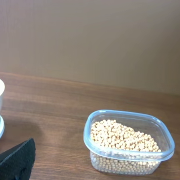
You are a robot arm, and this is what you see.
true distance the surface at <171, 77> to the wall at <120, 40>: 24.8cm
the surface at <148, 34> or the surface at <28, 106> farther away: The surface at <148, 34>
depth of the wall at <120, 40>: 55.8cm
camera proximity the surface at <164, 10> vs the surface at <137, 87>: The surface at <164, 10>
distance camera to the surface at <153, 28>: 52.9cm
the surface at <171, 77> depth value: 60.0cm
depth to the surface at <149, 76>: 60.7cm
